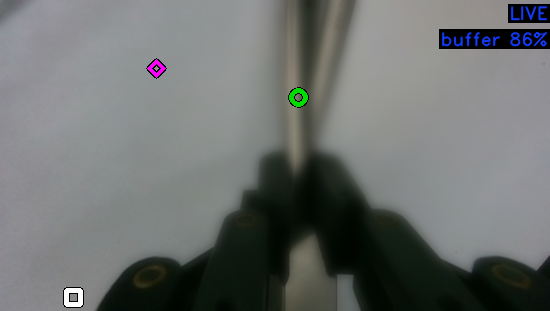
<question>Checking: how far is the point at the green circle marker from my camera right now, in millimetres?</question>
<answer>94 millimetres.</answer>
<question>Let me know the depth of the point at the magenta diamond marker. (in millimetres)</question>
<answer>117 millimetres.</answer>
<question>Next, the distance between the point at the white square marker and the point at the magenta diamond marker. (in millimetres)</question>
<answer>96 millimetres.</answer>
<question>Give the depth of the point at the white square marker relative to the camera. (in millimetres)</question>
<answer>108 millimetres.</answer>
